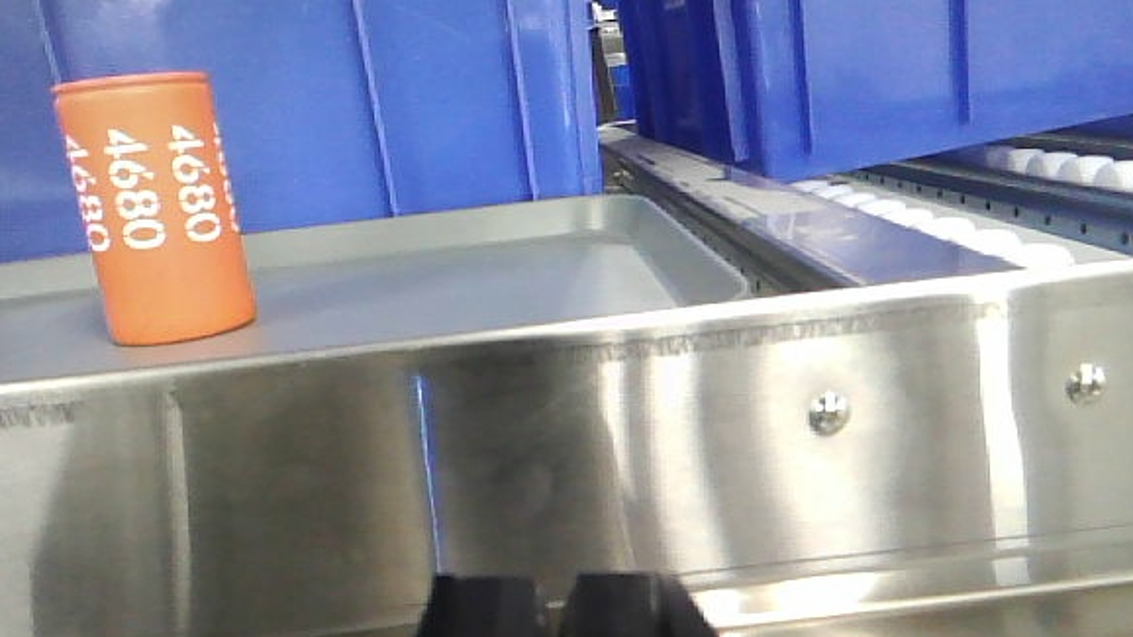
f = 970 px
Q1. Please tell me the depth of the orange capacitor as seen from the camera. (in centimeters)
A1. Relative to the camera, the orange capacitor sits at a depth of 29.7 cm.

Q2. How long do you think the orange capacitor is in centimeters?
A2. The longest visible dimension of the orange capacitor is 8.1 cm.

